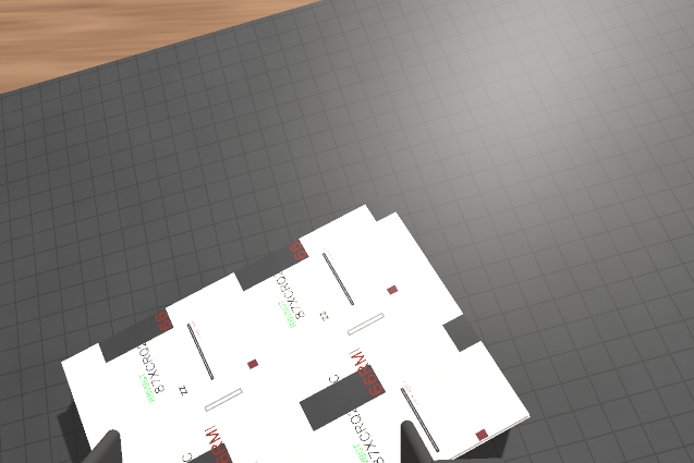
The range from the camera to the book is 22.4 cm.
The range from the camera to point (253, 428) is 21.8 cm.
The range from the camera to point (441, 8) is 30.9 cm.
